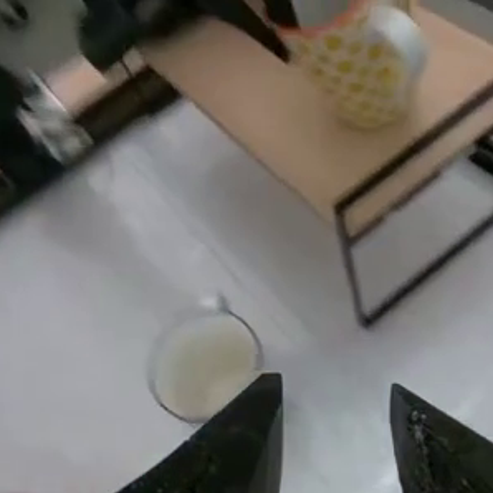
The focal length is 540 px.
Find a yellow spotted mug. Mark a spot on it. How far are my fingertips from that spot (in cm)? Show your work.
Where the fingertips would meet: at (329, 392), depth ≈ 10.9 cm
Yellow spotted mug: at (361, 55), depth ≈ 32.3 cm
Forward = object depth − fingertip depth = 32.3 − 10.9 = 21.4 cm
Right of the fingertips ≈ 4.0 cm
Down from the fingertips ≈ -16.7 cm
Straight-line distance = √(forward² + right² + down²) = √(21.4² + 4.0² + (-16.7)²) = 27.4 cm
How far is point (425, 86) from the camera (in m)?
0.408
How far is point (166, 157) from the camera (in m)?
0.646
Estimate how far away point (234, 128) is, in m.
0.433
